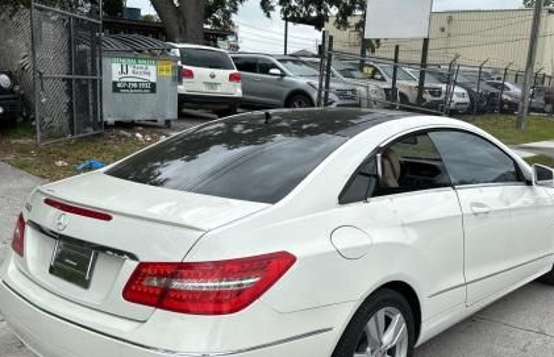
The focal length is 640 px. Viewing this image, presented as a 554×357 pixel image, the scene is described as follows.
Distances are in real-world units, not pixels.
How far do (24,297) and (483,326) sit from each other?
118 inches

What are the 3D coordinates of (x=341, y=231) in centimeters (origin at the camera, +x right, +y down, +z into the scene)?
(29, 24, 286)

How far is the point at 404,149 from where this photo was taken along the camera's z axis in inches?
141

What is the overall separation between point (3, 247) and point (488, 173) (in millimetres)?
4115

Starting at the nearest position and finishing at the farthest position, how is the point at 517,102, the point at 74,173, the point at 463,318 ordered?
the point at 463,318, the point at 74,173, the point at 517,102

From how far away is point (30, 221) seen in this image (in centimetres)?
322

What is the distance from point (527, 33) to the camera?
47.8m

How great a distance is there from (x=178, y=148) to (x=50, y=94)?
294 inches

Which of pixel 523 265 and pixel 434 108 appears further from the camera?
pixel 434 108

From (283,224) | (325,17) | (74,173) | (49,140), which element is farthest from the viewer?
(325,17)

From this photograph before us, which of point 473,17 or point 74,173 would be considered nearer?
point 74,173

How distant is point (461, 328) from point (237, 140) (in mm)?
2085

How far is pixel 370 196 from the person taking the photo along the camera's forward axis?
314 cm

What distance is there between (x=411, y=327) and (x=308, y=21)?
29.7m

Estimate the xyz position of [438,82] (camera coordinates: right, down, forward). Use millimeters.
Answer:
(5434, -3222, 21190)

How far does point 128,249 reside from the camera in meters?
2.63

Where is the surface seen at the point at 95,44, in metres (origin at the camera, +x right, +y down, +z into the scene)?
(-2.96, -2.19, 10.82)

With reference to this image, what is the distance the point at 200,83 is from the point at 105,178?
10.8m

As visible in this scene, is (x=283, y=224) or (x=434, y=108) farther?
(x=434, y=108)

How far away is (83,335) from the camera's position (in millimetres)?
2673

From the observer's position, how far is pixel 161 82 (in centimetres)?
1210

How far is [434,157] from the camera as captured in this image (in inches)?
148

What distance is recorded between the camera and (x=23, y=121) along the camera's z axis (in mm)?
11631
